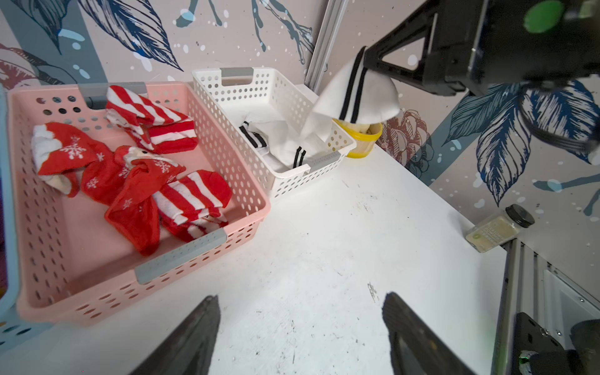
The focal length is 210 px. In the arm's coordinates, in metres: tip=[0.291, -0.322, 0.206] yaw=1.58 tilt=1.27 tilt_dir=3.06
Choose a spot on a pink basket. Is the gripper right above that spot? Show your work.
Pink basket: at (86, 275)
Spot straight below the gripper: (246, 363)
Gap right in the picture ≈ -0.186 m
Gap up in the picture ≈ 0.065 m
Picture right, in the arm's axes = (cos(yaw), sin(yaw)) = (cos(1.58), sin(1.58)) = (-0.009, 1.000)
Picture up, in the arm's axes = (-sin(yaw), cos(yaw)) = (-1.000, -0.009)
Move = gap right × picture right + gap up × picture up = -0.186 × (-0.009, 1.000) + 0.065 × (-1.000, -0.009) = (-0.063, -0.187) m
New position = tip + move = (0.291, -0.322) + (-0.063, -0.187) = (0.228, -0.509) m
Distance to move = √((-0.063)² + (-0.187)²) = 0.197 m
Lined up (within 0.02 m)? 0.197 ≥ 0.02, so no
